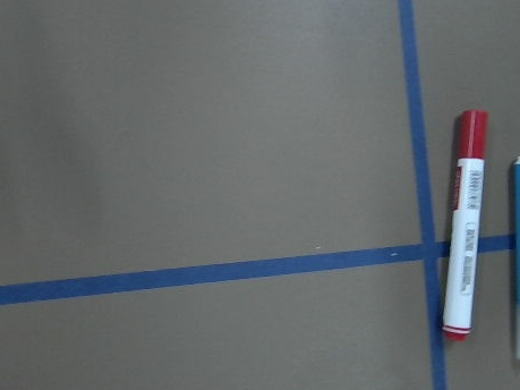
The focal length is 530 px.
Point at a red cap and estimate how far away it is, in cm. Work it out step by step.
Location: (475, 119)
Edge pixels: (471, 156), (475, 110)
Size in the image = sqrt((475 - 471)^2 + (156 - 110)^2) = 46 px
True size ≈ 2.9 cm
Distance = focal length * true size / size in the image = 530 * 2.9 / 46 = 33.4 cm
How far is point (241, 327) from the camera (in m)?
0.30
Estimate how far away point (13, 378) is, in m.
0.28
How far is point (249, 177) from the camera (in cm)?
30.7
